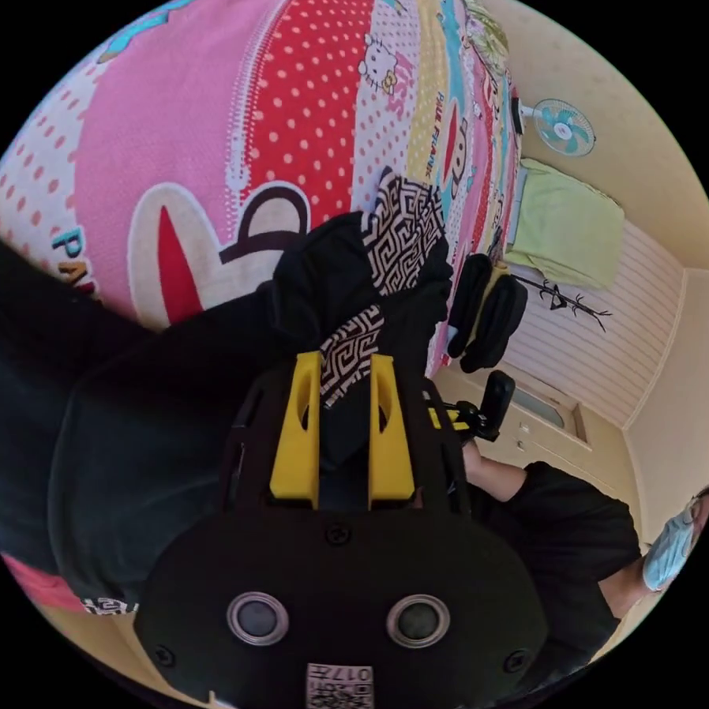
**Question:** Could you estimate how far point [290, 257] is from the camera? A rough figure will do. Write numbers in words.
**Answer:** eighteen centimetres

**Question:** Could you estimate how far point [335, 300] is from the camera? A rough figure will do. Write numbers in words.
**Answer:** twenty-three centimetres

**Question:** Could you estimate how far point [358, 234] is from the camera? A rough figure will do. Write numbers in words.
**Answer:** twenty-two centimetres

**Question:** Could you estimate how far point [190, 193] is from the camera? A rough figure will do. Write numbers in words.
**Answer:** eleven centimetres

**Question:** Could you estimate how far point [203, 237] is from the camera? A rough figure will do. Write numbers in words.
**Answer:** thirteen centimetres

